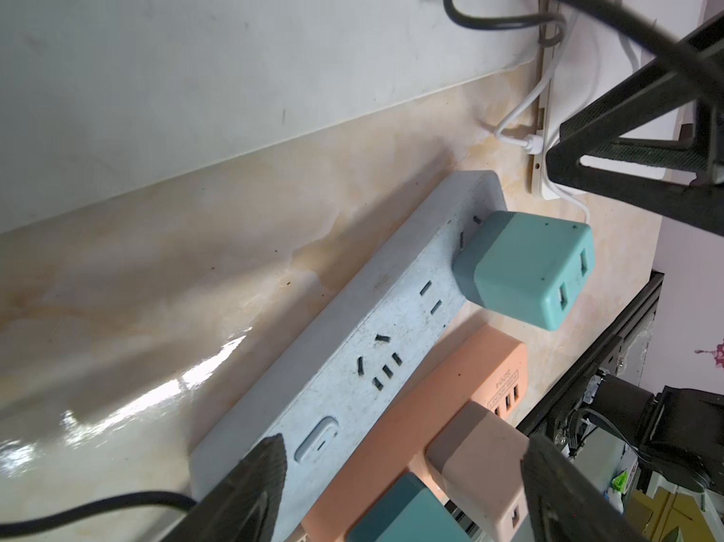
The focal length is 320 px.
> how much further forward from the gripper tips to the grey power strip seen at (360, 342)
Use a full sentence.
The forward offset of the grey power strip seen at (360, 342) from the gripper's fingertips along the approach axis is 1.5 in.
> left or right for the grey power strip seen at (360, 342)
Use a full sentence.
The grey power strip seen at (360, 342) is positioned to the gripper's left.
